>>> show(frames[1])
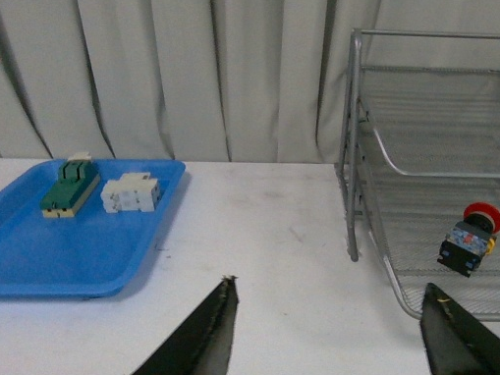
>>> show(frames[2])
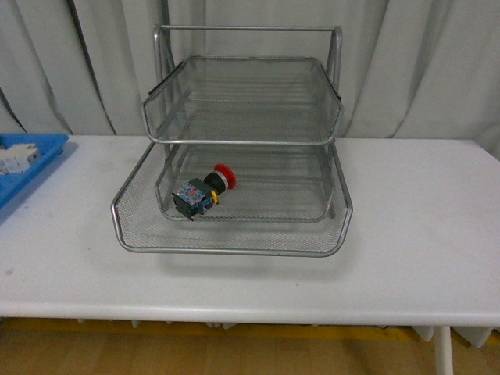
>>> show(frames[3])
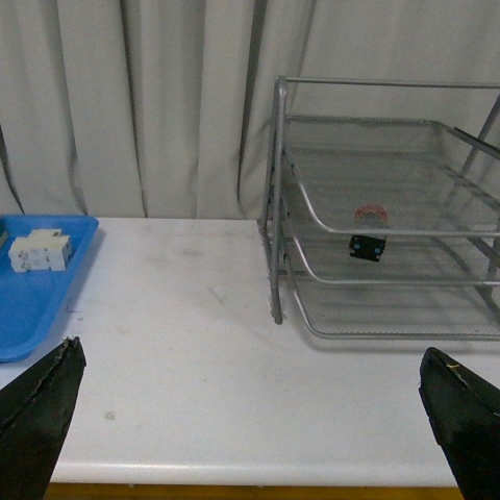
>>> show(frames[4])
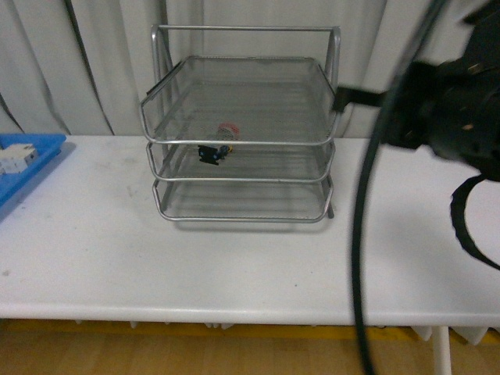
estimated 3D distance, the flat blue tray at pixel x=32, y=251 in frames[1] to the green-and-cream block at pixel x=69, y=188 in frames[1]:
122 millimetres
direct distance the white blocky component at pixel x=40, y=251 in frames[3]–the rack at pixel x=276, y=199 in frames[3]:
339 millimetres
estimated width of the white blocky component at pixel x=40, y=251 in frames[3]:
85 millimetres
